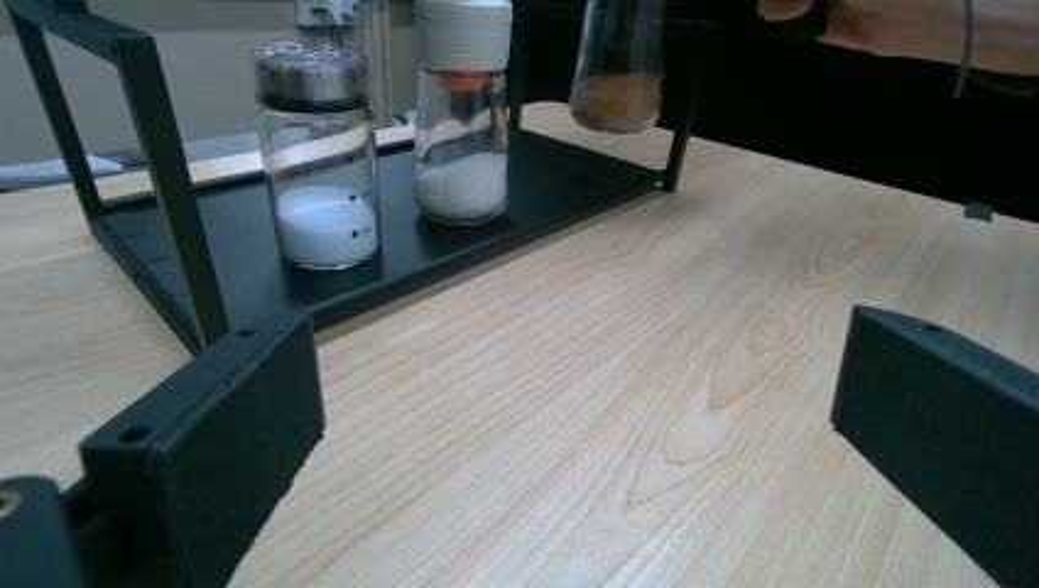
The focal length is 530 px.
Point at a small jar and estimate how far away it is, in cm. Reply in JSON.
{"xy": [312, 79], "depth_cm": 26.2}
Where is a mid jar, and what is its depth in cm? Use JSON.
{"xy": [464, 126], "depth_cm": 35.9}
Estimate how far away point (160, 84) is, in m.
0.172
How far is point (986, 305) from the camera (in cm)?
36.8
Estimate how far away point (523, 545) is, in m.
0.187
